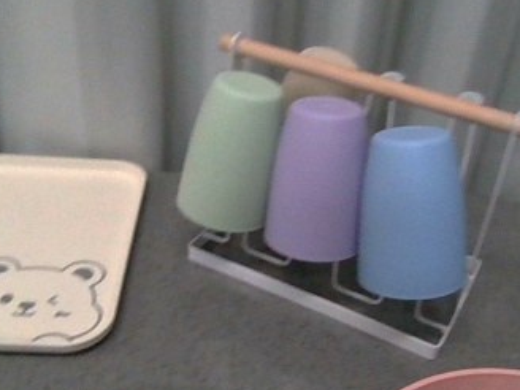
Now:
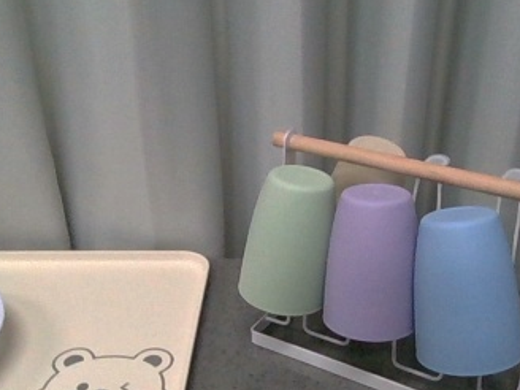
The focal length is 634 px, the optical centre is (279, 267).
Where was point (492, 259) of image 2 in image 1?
[442, 181]
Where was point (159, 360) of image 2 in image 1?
[90, 274]
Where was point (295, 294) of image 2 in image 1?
[237, 209]
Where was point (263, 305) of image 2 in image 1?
[203, 220]
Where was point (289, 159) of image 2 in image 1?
[236, 65]
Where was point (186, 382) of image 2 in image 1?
[118, 297]
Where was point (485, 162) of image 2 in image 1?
[439, 83]
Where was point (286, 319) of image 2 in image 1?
[225, 236]
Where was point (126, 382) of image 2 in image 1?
[54, 295]
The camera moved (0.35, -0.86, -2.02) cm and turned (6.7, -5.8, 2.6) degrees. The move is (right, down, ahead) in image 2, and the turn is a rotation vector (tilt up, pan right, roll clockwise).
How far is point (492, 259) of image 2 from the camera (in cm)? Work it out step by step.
In image 1: (442, 181)
Lens distortion: small
Without the rotation = (442, 181) rotated by (-6.7, 5.8, -2.6) degrees = (508, 245)
Shift in x = 508 - 492 = 16 px
Pixels from centre = 508 - 279 = 229 px
Depth = (focal length * move right - pixels from centre * move ahead) / shift = (634 * 0.35 - 229 * (-2.02)) / 16 = (221.9 - (-462.58)) / 16 = 684.48 / 16 = 42.8 cm
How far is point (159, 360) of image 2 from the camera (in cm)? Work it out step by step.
In image 1: (90, 274)
Lens distortion: small
Without the rotation = (90, 274) rotated by (-6.7, 5.8, -2.6) degrees = (159, 355)
Shift in y = 355 - 360 = -5 px, too small to triangulate
Estimated depth ≈ 55.6 cm
